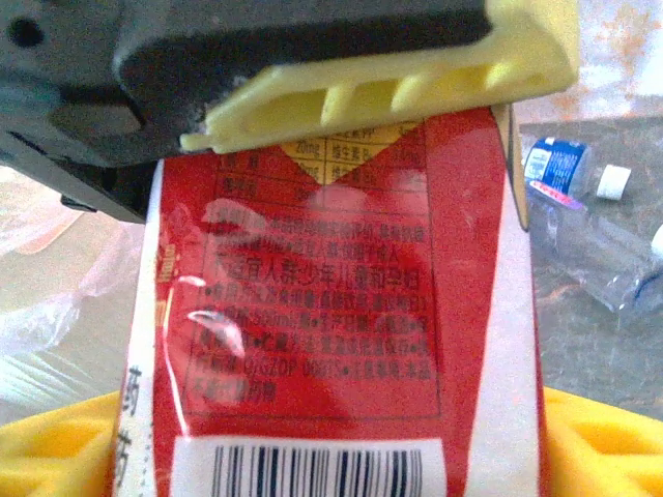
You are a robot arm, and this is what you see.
[INFO] estimated width of the blue label at x=553, y=159 (cm): 4.5
[INFO] lens-to-blue label at x=553, y=159 distance (cm): 40.0
